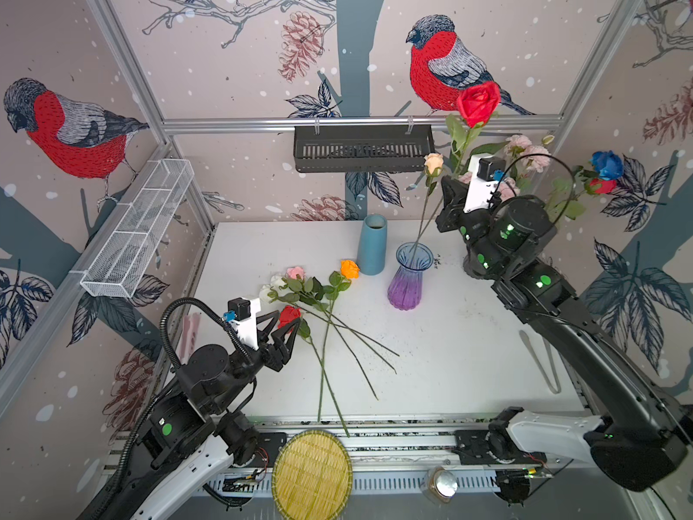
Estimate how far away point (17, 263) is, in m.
0.56
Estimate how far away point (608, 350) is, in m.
0.42
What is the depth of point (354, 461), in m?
0.73
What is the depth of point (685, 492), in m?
0.63
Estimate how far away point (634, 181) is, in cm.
72.1
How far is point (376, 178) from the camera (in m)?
1.17
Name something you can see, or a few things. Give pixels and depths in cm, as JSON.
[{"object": "blue artificial rose", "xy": [607, 165], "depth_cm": 72.9}, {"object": "yellow woven bamboo tray", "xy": [312, 475], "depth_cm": 70.4}, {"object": "white wire mesh basket", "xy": [115, 276], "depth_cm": 70.2}, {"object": "black hanging basket shelf", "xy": [349, 147], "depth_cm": 110.3}]
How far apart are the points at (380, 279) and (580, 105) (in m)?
0.78
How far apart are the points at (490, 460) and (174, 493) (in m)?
0.66
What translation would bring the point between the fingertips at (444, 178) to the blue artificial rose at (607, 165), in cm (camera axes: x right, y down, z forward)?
41.7, -5.7, 11.9
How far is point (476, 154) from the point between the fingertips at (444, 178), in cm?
11.0
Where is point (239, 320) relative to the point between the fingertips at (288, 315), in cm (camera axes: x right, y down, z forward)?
-6.2, -1.7, -11.7
